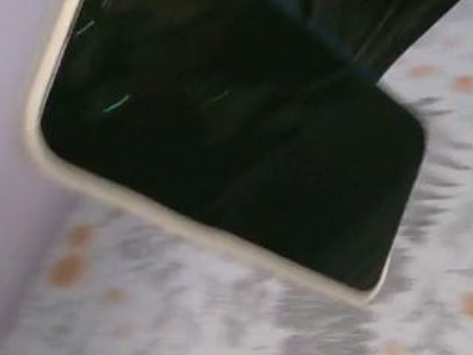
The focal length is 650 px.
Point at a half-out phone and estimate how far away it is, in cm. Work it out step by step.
Position in the image: (211, 118)
Edges: (184, 235), (279, 1)
Apparent size = sqrt((279 - 184)**2 + (235 - 1)**2) = 253 px
True size ~ 7.4 cm
Distance from the camera = focal length * true size / apparent size = 650 * 7.4 / 253 = 19.0 cm
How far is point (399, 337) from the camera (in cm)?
47.0
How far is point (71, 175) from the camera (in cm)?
16.1
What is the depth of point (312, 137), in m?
0.210
